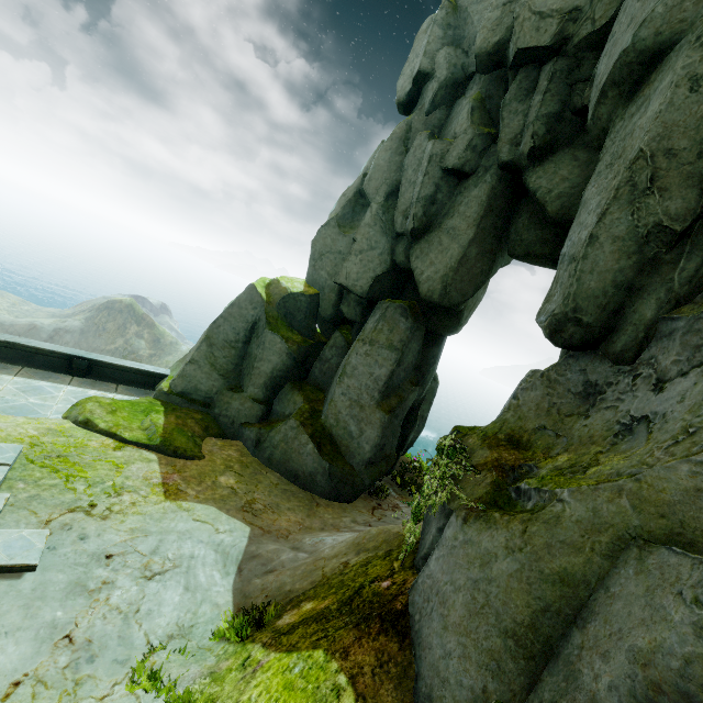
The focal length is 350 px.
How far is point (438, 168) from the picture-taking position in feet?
35.7

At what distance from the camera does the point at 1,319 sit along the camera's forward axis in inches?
1583

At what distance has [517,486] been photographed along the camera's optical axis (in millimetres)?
4969

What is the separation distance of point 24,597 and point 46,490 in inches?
100

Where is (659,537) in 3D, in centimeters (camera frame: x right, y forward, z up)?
(292, 333, -176)

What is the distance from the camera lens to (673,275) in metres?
5.14

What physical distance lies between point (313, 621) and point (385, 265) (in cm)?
1052

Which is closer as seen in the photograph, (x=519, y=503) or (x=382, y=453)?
(x=519, y=503)

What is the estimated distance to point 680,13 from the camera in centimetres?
503

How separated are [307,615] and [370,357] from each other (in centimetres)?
778

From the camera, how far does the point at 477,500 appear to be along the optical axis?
16.1 ft

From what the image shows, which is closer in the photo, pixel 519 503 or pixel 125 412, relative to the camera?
pixel 519 503

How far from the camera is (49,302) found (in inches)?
3071

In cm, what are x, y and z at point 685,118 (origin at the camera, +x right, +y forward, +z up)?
(468, 492, 327)

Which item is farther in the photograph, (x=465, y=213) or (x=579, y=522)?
(x=465, y=213)

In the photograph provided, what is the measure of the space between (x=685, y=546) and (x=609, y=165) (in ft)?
19.8

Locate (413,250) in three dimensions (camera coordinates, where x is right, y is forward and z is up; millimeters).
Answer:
(2070, 11727, 3353)

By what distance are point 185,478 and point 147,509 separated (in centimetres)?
152

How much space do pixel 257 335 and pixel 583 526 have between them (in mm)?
12052

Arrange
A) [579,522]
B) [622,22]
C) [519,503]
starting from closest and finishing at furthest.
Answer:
[579,522], [519,503], [622,22]

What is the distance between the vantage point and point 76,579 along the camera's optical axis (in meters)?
5.86

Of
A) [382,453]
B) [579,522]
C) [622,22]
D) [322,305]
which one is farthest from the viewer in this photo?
[322,305]

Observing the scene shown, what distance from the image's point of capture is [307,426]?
11695 millimetres
